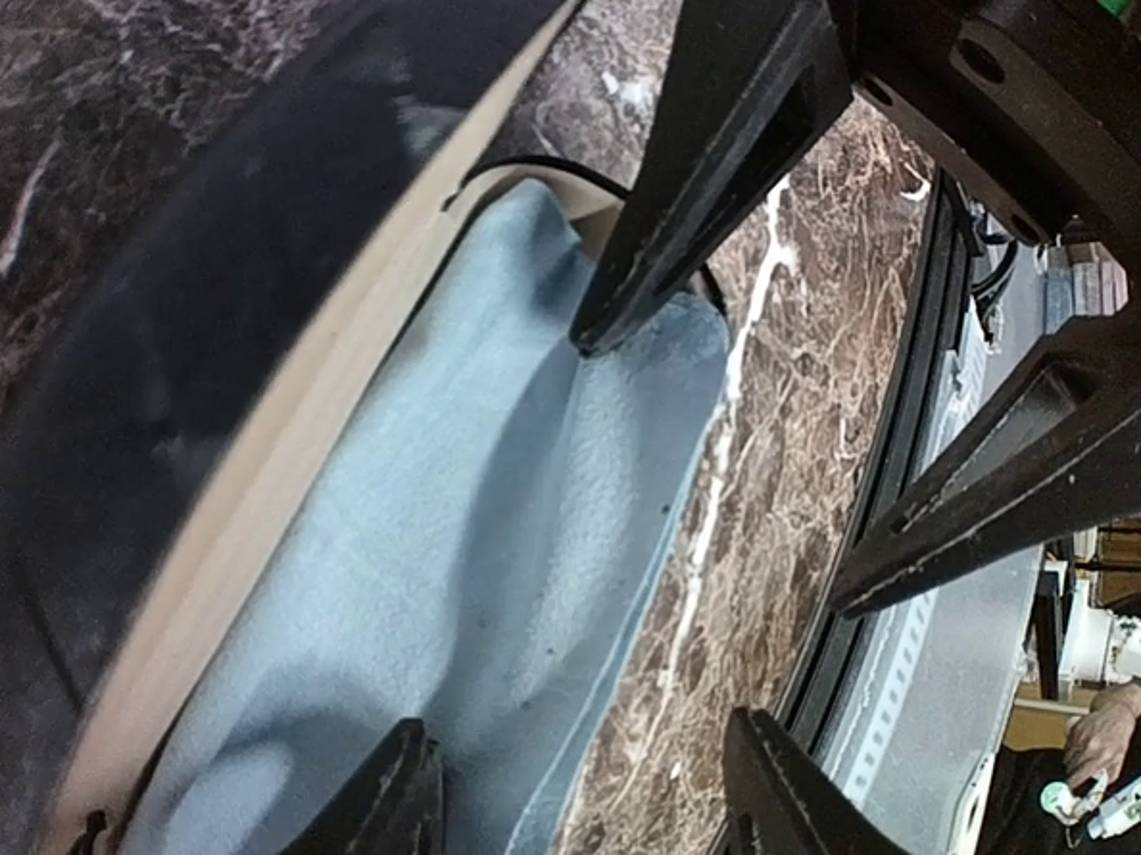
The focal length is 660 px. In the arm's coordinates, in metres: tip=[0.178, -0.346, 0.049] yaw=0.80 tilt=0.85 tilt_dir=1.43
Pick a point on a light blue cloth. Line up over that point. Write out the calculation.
Light blue cloth: pixel (488, 550)
Spot straight below the gripper: (583, 745)
Offset right in the image ≈ 0.000 m
Offset up in the image ≈ 0.029 m
Image right, in the arm's axes = (cos(yaw), sin(yaw)) = (cos(0.80), sin(0.80)) = (0.697, 0.717)
Image up, in the arm's axes = (-sin(yaw), cos(yaw)) = (-0.717, 0.697)
Move = offset right × image right + offset up × image up = 0.000 × (0.697, 0.717) + 0.029 × (-0.717, 0.697) = (-0.021, 0.020) m
Goal = tip + move = (0.178, -0.346) + (-0.021, 0.020) = (0.157, -0.326) m
Length of the move = √((-0.021)² + 0.020²) = 0.029 m
Lined up before moving (within 0.02 m)? 0.029 ≥ 0.02, so no
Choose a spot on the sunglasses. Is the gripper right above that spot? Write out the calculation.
Sunglasses: pixel (548, 168)
Spot straight below the gripper: (583, 745)
Offset right in the image ≈ 0.023 m (as if seen from straight overhead; perspective puts the point's pixel left of the landing spot)
Offset up in the image ≈ 0.106 m
Image right, in the arm's axes = (cos(yaw), sin(yaw)) = (cos(0.80), sin(0.80)) = (0.697, 0.717)
Image up, in the arm's axes = (-sin(yaw), cos(yaw)) = (-0.717, 0.697)
Move = offset right × image right + offset up × image up = 0.023 × (0.697, 0.717) + 0.106 × (-0.717, 0.697) = (-0.060, 0.090) m
Goal = tip + move = (0.178, -0.346) + (-0.060, 0.090) = (0.118, -0.256) m
Length of the move = √((-0.060)² + 0.090²) = 0.108 m
Lined up (within 0.02 m)? 0.108 ≥ 0.02, so no
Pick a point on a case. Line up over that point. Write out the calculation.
Case: pixel (221, 277)
Spot straight below the gripper: (583, 745)
Offset right in the image ≈ -0.043 m
Offset up in the image ≈ 0.074 m
Image right, in the arm's axes = (cos(yaw), sin(yaw)) = (cos(0.80), sin(0.80)) = (0.697, 0.717)
Image up, in the arm's axes = (-sin(yaw), cos(yaw)) = (-0.717, 0.697)
Move = offset right × image right + offset up × image up = -0.043 × (0.697, 0.717) + 0.074 × (-0.717, 0.697) = (-0.083, 0.021) m
Goal = tip + move = (0.178, -0.346) + (-0.083, 0.021) = (0.095, -0.325) m
Length of the move = √((-0.083)² + 0.021²) = 0.086 m
Lined up before moving (within 0.02 m)? 0.086 ≥ 0.02, so no
